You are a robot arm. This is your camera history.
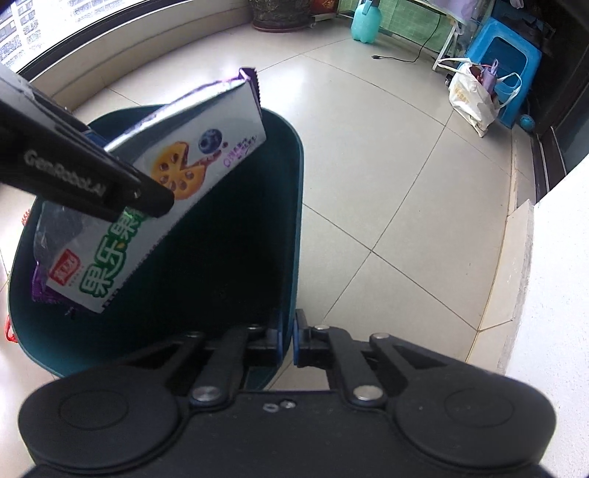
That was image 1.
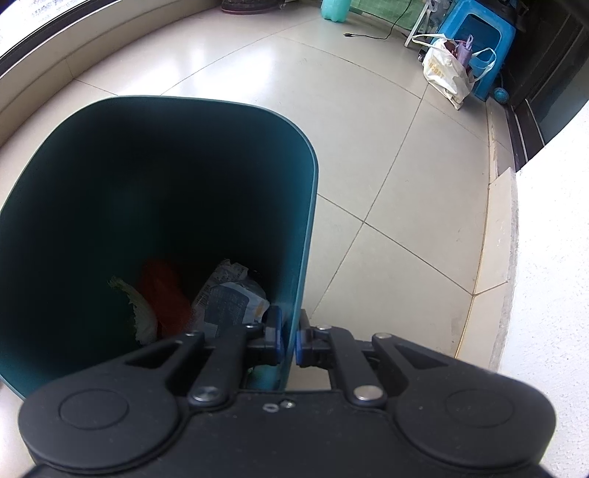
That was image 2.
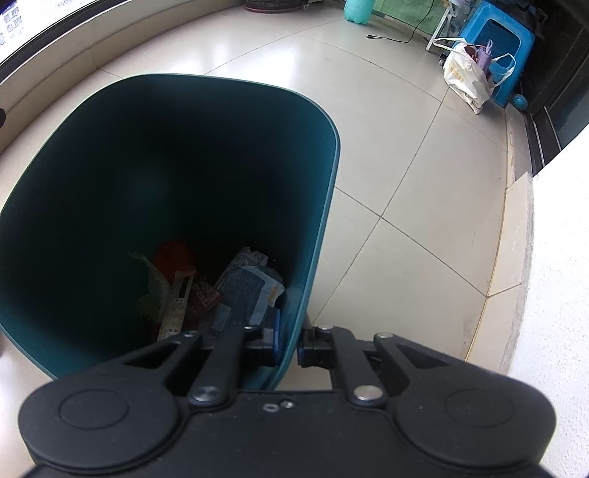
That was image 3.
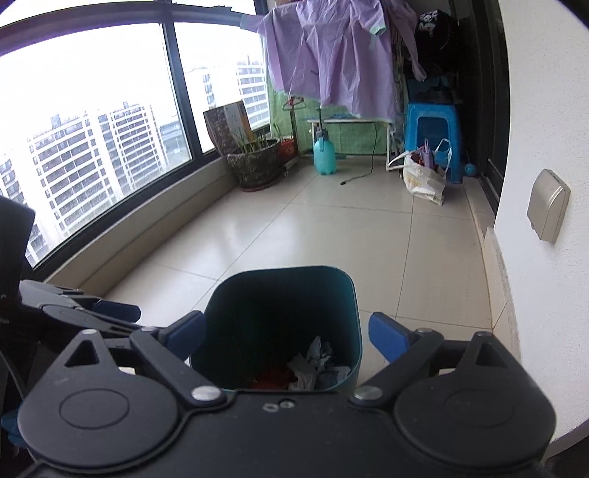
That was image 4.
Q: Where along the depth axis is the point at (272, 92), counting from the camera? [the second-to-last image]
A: The camera is 16.5 cm from the point at (272, 92).
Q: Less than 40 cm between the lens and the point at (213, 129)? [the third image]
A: yes
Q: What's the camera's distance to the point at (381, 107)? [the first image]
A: 73.9 cm, roughly.
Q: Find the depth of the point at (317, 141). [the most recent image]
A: The depth is 159.9 cm.
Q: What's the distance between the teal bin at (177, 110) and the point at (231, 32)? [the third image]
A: Around 92.4 cm, point to point.
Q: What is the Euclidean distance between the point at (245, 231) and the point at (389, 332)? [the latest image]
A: Close to 113.5 cm.
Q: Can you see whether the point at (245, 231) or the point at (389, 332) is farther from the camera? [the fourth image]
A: The point at (245, 231) is the more distant one.
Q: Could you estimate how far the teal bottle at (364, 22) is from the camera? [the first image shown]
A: Depth: 92.5 cm.
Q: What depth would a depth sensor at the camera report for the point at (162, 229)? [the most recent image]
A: Estimated at 124.9 cm.
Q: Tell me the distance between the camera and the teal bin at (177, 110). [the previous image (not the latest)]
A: The teal bin at (177, 110) sits about 20.5 cm away.
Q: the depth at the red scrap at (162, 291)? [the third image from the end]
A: It's roughly 33.9 cm from the lens.
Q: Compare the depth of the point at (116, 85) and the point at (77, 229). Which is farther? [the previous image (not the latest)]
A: The point at (77, 229) sits farther back.
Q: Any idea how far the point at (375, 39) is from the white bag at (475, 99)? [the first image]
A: Roughly 72.1 cm in a straight line.
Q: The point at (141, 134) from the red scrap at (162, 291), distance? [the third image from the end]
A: roughly 22.4 cm
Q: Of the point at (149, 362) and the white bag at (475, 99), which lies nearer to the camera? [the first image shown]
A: The point at (149, 362) is the nearer one.
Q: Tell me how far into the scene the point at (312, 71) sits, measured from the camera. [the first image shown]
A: Looks like 80.9 cm.
